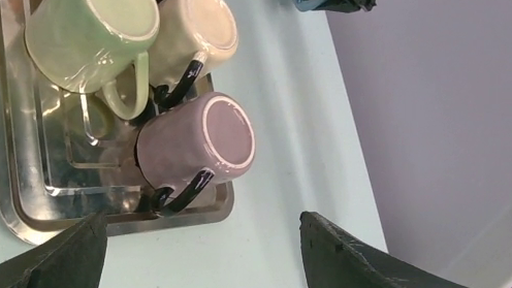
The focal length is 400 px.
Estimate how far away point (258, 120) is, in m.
0.559
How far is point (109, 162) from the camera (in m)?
0.375
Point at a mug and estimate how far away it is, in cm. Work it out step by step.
Location: (94, 26)
Endpoints: (43, 0), (148, 54)
Apparent size = √((148 − 43)² + (54 − 0)²) = 118 px
Real size ≈ 9.1 cm
Distance = focal length × real size ÷ apparent size = 400 × 9.1 ÷ 118 = 30.8 cm
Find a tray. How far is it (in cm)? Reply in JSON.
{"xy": [62, 162], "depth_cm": 34.2}
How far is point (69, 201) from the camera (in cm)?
33.8
